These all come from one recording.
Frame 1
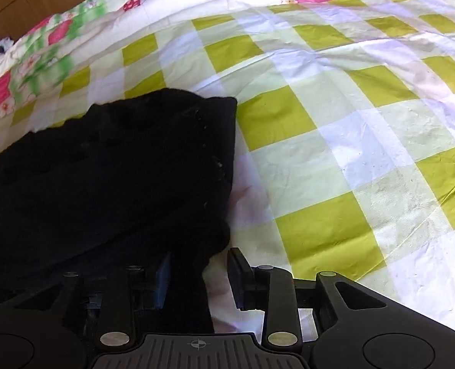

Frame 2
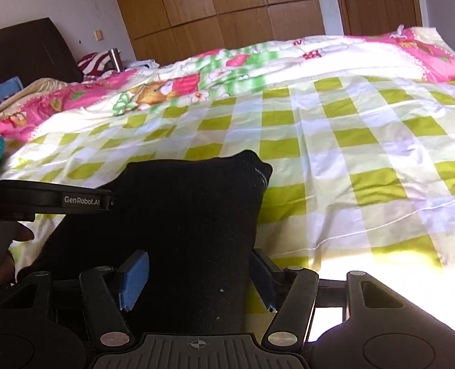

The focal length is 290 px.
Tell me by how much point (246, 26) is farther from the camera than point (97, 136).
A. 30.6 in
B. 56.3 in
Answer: B. 56.3 in
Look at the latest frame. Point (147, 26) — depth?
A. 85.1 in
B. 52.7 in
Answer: A. 85.1 in
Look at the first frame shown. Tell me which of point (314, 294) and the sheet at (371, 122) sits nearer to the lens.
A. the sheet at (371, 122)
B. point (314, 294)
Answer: B. point (314, 294)
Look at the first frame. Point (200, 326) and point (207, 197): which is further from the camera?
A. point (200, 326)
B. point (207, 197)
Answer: B. point (207, 197)
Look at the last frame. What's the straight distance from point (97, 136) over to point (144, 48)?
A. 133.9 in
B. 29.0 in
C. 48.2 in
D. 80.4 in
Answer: D. 80.4 in
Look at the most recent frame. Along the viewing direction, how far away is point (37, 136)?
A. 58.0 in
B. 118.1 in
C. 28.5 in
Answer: C. 28.5 in
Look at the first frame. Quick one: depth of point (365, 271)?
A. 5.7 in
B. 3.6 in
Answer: A. 5.7 in
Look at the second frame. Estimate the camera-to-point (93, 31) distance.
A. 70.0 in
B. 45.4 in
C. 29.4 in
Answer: A. 70.0 in
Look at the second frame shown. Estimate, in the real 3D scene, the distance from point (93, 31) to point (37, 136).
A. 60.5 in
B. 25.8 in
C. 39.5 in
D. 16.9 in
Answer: A. 60.5 in
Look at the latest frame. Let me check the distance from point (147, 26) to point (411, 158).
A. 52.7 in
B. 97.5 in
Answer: B. 97.5 in
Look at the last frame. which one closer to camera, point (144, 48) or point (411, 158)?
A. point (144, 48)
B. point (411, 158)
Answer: B. point (411, 158)
